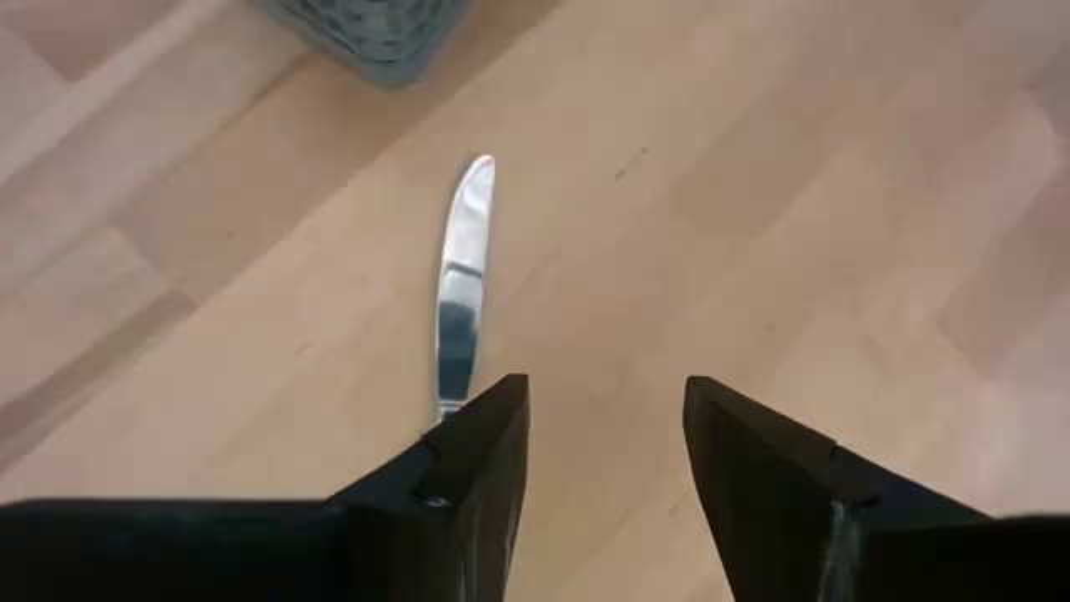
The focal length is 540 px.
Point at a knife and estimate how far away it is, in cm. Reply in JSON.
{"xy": [458, 308], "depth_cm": 22.9}
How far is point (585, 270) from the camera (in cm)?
24.1
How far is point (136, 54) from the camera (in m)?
0.208
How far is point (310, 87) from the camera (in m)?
0.220
